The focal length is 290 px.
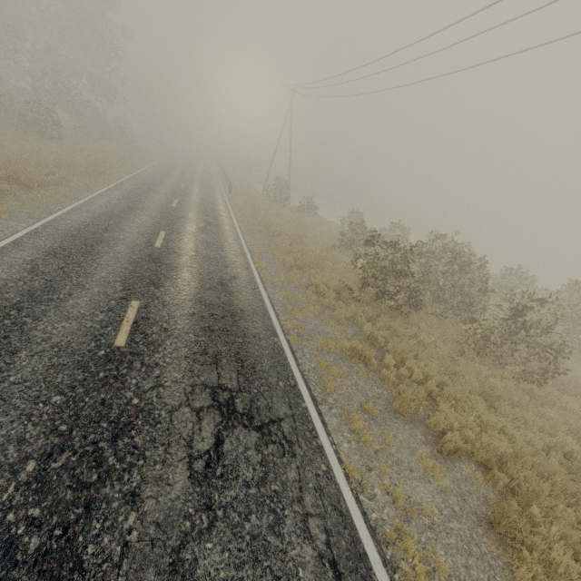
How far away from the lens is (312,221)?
2636 centimetres

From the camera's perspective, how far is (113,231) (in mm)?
10656

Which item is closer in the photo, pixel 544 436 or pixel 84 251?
pixel 544 436

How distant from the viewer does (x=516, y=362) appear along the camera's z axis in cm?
1093

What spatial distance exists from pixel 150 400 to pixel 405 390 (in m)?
5.20

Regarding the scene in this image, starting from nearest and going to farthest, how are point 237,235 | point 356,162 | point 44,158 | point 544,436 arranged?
point 544,436 < point 237,235 < point 44,158 < point 356,162

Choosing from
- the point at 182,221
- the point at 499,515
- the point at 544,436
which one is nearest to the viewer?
the point at 499,515

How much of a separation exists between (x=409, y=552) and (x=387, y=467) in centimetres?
135

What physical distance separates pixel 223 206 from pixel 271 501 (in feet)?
67.1

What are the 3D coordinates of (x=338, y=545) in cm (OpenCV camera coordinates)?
(60, 323, 368)

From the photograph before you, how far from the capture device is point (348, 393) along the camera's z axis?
6.73m

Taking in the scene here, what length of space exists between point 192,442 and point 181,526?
3.48 feet

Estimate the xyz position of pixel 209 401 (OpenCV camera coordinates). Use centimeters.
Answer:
(-140, 192, 501)

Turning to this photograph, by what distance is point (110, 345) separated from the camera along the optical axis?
215 inches

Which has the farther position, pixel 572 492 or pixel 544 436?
pixel 544 436

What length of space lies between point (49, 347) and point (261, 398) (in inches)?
150

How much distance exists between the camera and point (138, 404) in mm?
4527

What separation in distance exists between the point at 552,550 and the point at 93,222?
14657 millimetres

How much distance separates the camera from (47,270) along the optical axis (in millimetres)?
7184

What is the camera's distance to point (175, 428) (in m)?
4.36

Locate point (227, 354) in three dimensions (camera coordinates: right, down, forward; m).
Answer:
(-1.37, 1.39, 6.31)

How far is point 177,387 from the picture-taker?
5.07 metres

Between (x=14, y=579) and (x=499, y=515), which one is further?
(x=499, y=515)
